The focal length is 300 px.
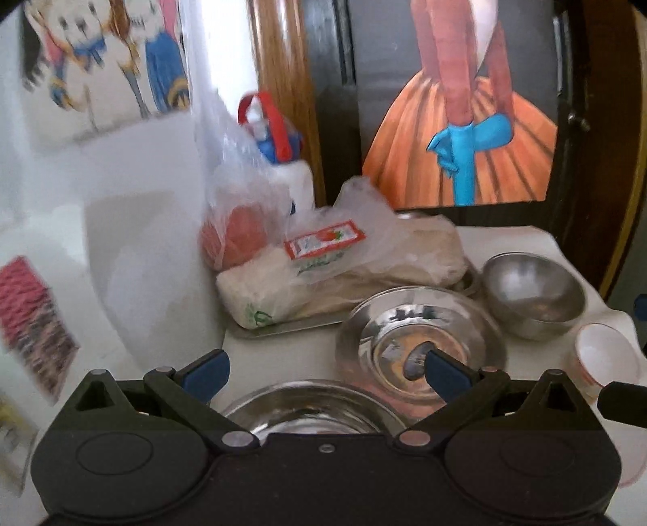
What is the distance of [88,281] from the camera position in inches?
5.06

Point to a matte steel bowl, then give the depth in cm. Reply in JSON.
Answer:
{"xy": [534, 300], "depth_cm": 27.5}

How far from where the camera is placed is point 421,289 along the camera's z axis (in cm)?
31.5

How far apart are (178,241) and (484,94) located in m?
0.741

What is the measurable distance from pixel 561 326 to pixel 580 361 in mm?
43

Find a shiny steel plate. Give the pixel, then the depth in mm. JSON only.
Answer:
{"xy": [421, 344], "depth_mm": 287}

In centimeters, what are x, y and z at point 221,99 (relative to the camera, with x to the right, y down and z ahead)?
(-13.4, -22.8, 32.0)

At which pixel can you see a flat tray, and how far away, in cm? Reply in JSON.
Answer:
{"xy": [275, 328], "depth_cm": 31.1}

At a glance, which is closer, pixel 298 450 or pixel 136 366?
pixel 298 450

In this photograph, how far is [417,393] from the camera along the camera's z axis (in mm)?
243

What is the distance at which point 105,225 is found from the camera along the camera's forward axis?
0.150 metres

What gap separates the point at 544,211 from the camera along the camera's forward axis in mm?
778

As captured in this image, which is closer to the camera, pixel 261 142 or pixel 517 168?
pixel 261 142

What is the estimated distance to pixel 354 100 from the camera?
575mm

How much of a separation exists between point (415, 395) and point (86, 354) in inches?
9.69

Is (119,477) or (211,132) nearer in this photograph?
(119,477)

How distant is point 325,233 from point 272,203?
67mm

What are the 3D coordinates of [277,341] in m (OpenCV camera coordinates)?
(-0.051, 0.066, 0.310)

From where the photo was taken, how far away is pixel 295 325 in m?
0.313

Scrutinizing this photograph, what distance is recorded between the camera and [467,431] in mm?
58
